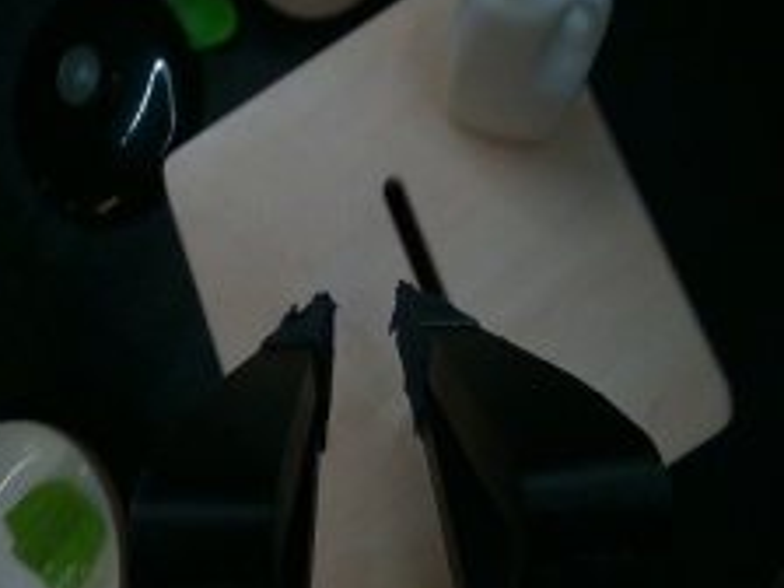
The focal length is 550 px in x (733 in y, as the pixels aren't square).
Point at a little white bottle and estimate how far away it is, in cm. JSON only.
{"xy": [533, 19], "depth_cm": 13.8}
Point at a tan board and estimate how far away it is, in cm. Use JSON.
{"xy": [551, 246], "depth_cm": 18.6}
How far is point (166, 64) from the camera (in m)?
0.327
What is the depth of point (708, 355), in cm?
17.6
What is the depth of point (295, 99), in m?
0.204
